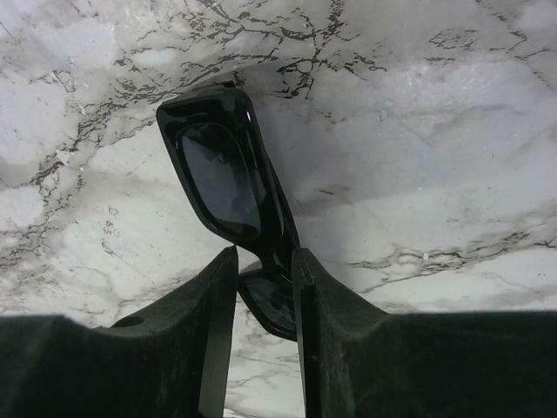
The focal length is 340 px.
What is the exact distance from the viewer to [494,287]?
17.9cm

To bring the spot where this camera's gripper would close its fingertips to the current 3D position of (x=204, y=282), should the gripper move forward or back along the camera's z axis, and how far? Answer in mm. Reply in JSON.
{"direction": "back", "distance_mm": 48}

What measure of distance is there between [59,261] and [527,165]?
0.273 metres

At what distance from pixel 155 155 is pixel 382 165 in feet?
0.342

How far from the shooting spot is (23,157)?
0.581 feet

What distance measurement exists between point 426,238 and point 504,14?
96 mm

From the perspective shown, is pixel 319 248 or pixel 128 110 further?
pixel 319 248

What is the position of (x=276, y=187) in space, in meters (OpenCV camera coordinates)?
(-0.002, -0.010, 0.155)

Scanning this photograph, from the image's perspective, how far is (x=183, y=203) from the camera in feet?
0.585

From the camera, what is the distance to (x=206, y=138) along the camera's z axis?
0.429 feet

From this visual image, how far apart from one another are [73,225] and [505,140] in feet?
0.746

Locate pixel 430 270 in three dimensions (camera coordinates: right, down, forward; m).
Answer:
(0.079, 0.031, 0.179)

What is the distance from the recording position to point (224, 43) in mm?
125

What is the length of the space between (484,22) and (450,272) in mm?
118

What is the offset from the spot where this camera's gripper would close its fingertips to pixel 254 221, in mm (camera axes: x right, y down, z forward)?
(-4, -13, 0)

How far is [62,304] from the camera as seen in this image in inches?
10.58

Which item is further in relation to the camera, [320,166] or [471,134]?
[320,166]

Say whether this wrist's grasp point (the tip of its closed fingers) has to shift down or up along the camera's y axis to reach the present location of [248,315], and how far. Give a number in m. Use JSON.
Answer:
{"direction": "down", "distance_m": 0.053}

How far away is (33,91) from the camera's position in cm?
15.2

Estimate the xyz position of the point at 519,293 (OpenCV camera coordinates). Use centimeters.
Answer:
(12.6, 4.3, 17.8)

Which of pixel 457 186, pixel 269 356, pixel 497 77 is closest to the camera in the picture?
pixel 497 77

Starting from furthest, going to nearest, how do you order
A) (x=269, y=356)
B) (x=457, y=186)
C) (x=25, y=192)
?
(x=269, y=356), (x=25, y=192), (x=457, y=186)

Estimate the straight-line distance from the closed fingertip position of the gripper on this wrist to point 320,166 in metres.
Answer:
0.045

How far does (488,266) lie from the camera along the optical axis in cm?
17.0

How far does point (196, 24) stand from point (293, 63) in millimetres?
38

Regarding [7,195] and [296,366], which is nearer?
[7,195]

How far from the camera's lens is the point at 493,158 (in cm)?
13.5
